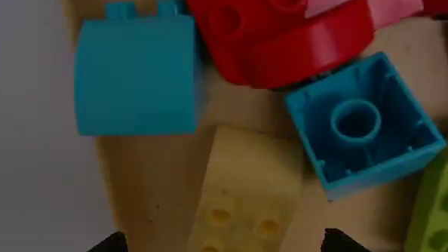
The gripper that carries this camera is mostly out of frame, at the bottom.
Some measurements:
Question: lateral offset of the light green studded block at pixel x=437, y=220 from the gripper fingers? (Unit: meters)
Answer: Should be 0.070 meters right.

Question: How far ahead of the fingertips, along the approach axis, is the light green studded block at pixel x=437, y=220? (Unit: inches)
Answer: About 0.2 inches, forward only.

